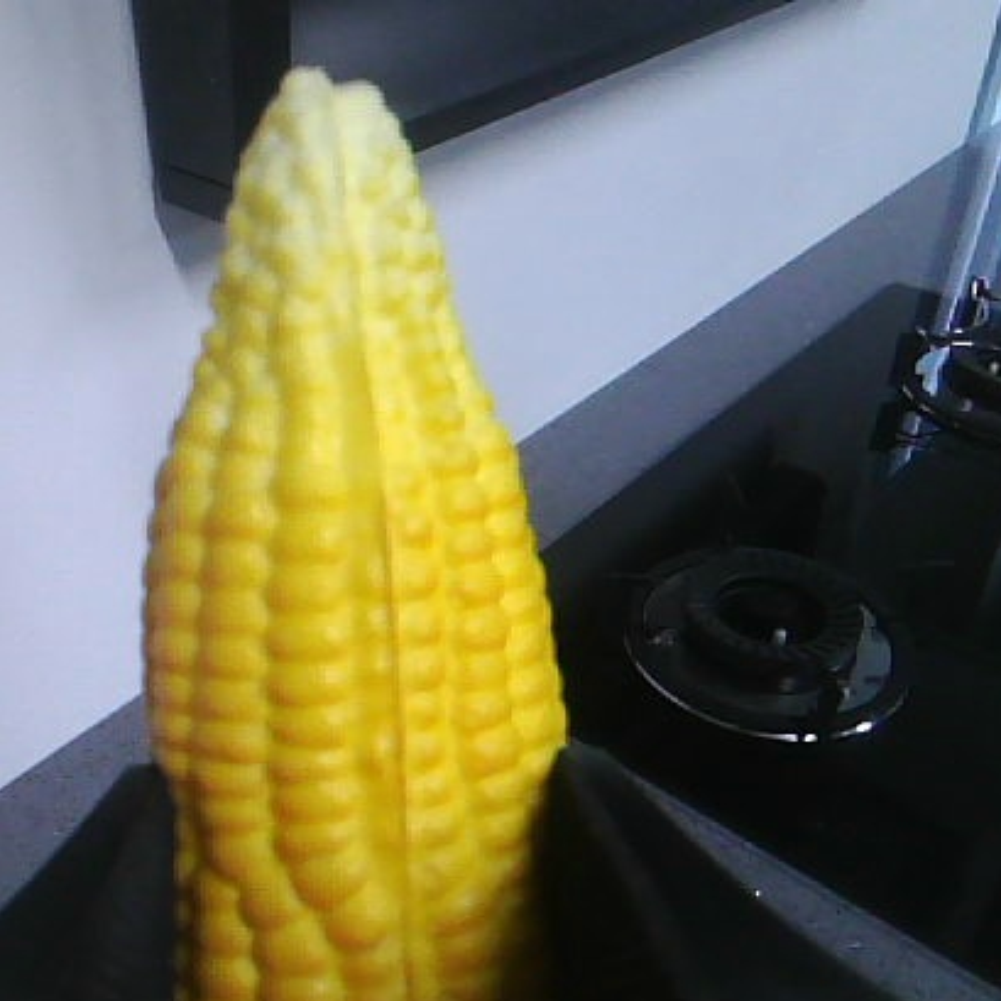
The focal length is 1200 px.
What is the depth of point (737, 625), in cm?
69.6
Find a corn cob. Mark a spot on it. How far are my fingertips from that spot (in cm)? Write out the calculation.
Where the fingertips would meet: at (360, 837), depth ≈ 12.0 cm
Corn cob: at (356, 715), depth ≈ 10.3 cm
Ahead = object depth - fingertip depth = 10.3 - 12.0 = -1.7 cm
Right of the fingertips ≈ 0.0 cm
Down from the fingertips ≈ -1.5 cm
Total distance = sqrt(ahead^2 + right^2 + down^2) = sqrt((-1.7)^2 + 0.0^2 + (-1.5)^2) = 2.3 cm
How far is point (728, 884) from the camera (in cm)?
9.1
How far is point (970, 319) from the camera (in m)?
0.974
